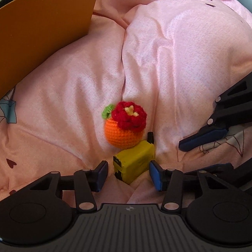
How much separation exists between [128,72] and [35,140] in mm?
132

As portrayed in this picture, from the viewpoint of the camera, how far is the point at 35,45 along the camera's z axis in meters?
0.115

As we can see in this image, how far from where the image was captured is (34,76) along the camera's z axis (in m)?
0.150

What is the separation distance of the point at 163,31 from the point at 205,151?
0.543 feet

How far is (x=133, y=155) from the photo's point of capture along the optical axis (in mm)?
139

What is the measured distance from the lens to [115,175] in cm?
14.0

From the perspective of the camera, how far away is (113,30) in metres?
0.177

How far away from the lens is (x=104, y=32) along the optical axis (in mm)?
175

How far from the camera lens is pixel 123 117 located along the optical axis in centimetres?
13.1

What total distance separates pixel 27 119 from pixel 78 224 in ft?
0.468

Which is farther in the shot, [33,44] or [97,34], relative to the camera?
[97,34]

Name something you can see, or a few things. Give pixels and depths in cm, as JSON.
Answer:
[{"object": "pink quilt", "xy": [187, 68], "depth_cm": 15.0}, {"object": "yellow tape measure", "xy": [133, 165], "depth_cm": 13.5}, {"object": "red flower", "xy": [128, 118], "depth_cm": 13.1}, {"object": "orange cardboard box", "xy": [22, 48], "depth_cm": 10.2}]

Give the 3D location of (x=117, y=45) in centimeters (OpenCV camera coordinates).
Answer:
(-1.2, -10.8, 17.2)

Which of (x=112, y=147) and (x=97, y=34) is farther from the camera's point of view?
(x=97, y=34)

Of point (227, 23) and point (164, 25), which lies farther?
point (164, 25)

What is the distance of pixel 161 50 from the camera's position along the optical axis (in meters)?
0.166

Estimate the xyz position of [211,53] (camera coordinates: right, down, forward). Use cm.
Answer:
(9.6, -8.3, 12.8)

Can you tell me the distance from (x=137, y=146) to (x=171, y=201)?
8.7 centimetres
